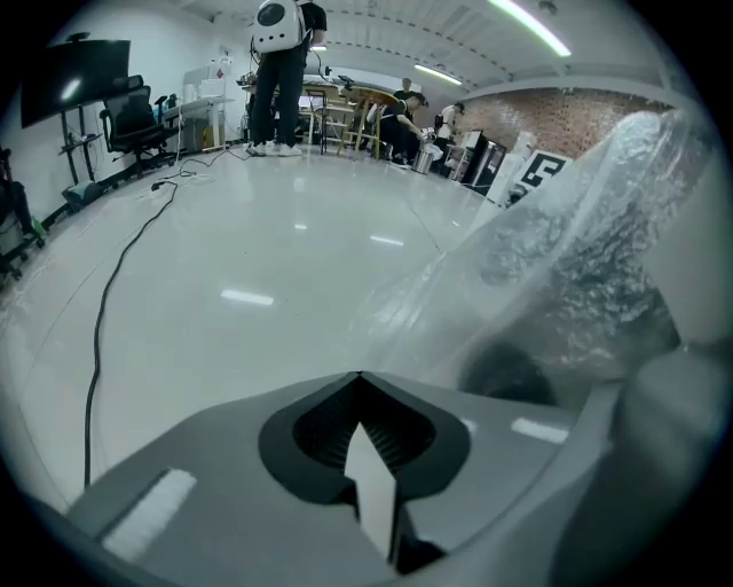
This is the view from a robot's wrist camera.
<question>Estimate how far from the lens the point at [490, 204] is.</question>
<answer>about 178.4 cm</answer>
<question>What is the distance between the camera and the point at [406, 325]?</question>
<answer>about 22.0 cm</answer>
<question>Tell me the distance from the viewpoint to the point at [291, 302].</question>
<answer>about 21.2 cm</answer>
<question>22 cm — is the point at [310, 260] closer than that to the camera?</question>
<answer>nope</answer>
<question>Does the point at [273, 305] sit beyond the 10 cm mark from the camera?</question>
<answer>yep</answer>
